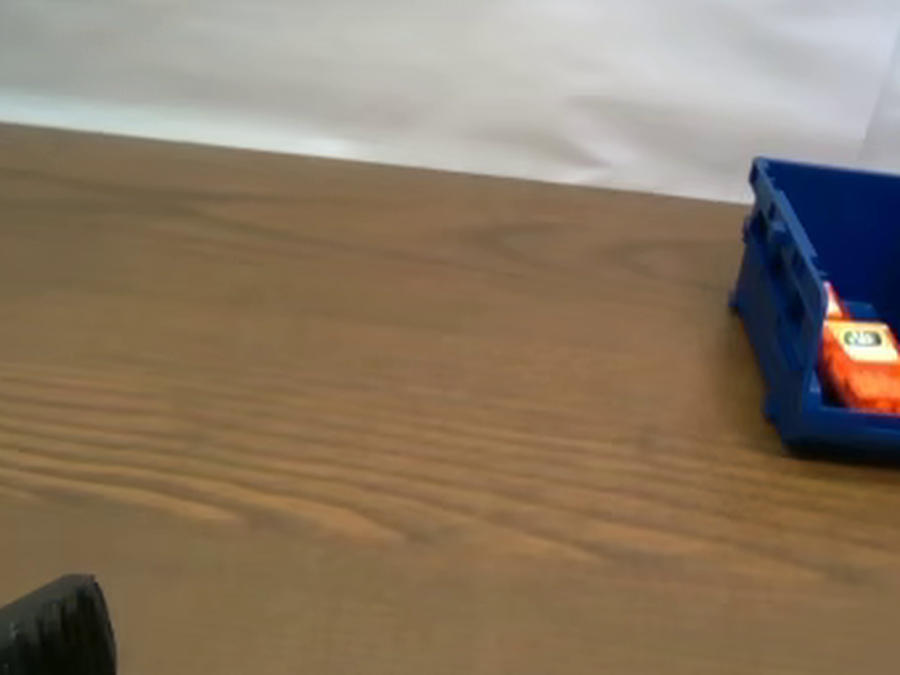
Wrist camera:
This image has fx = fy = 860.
Q: Give the horizontal offset in the image from the fingertips to the orange candies at pixel x=877, y=366.
A: right: 6 inches
Q: Give the horizontal offset in the image from the fingertips to the tray at pixel x=874, y=438.
A: right: 6 inches
Q: gripper pushed 20 inches where it points... still short of the orange candies at pixel x=877, y=366?
A: no
